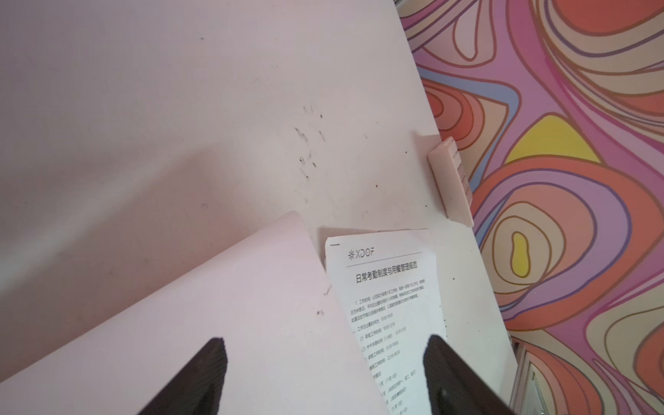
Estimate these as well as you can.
farther of the spot at x=613, y=376 and the spot at x=252, y=383 - The spot at x=613, y=376.
farther of the spot at x=515, y=262 and the spot at x=253, y=24 - The spot at x=515, y=262.
farther of the spot at x=489, y=282 and the spot at x=57, y=116 - The spot at x=489, y=282.
the spot at x=52, y=311 z-depth - 0.127 m.
